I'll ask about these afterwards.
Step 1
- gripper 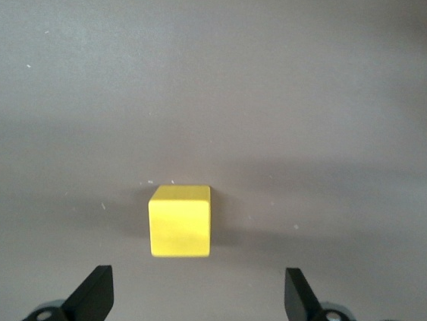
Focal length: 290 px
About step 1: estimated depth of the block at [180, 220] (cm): 24.3
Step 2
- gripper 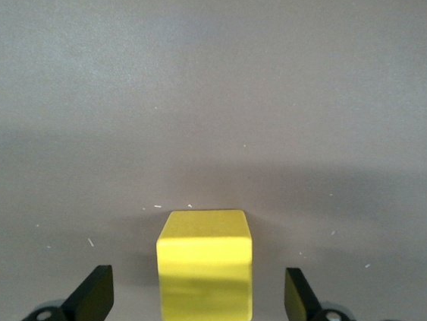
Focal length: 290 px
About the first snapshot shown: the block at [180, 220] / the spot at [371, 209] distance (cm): 18.9
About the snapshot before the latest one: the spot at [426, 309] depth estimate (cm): 30.5
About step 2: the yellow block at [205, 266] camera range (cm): 15.4
